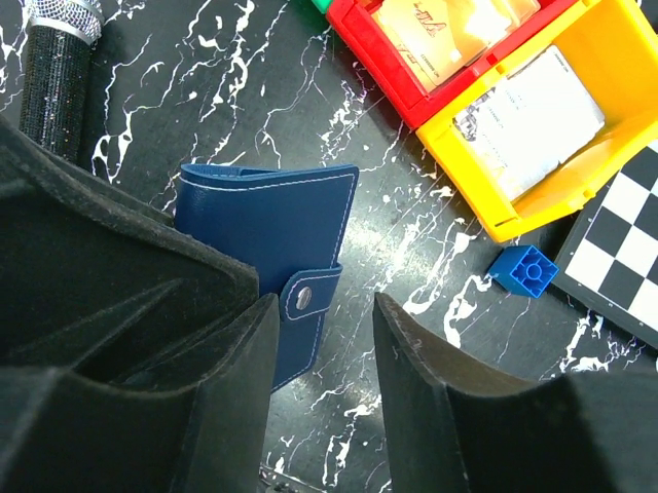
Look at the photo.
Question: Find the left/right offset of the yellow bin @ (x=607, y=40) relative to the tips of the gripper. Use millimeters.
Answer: 232 mm to the right.

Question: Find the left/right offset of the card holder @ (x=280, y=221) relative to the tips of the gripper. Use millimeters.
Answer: 15 mm to the left.

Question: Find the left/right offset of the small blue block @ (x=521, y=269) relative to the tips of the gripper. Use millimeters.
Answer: 162 mm to the right.

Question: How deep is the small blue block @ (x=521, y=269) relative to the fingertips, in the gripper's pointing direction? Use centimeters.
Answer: 12.4 cm.

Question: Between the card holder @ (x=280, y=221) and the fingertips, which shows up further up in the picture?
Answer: The card holder @ (x=280, y=221).

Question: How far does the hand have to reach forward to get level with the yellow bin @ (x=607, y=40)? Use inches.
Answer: 10.5 in.

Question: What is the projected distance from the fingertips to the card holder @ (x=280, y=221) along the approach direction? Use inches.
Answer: 0.5 in.

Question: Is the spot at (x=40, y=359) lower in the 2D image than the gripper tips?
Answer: Yes.

